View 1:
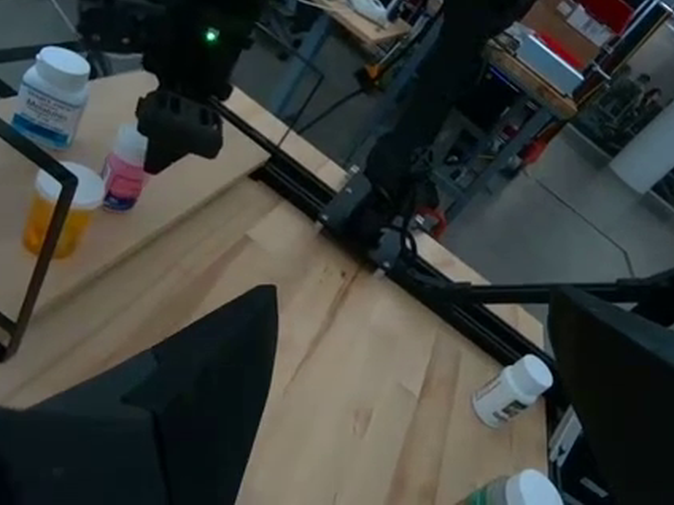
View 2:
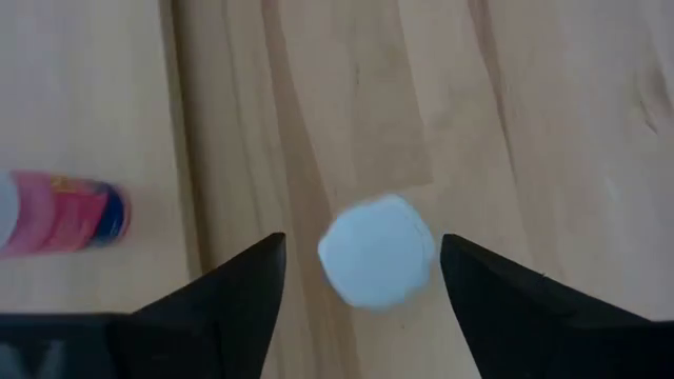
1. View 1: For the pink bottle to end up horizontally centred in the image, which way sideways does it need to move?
right
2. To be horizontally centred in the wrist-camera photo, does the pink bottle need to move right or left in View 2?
right
